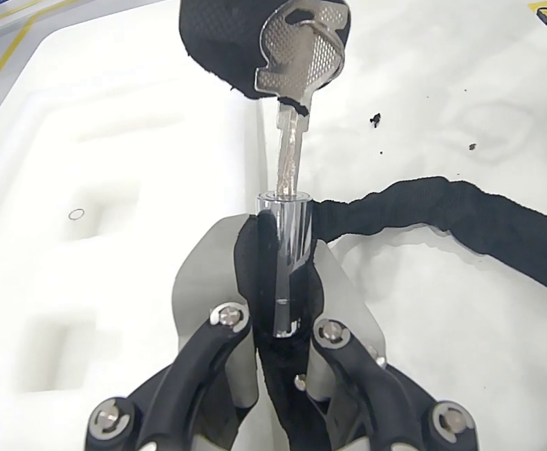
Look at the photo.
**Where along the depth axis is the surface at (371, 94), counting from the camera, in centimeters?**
28.6 cm

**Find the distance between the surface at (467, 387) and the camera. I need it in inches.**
5.9 in

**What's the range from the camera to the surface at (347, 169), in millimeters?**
244 mm

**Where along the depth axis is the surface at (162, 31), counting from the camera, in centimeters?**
42.0 cm

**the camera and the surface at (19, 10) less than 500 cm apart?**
Yes

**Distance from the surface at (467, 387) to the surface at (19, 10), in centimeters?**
383.0 cm

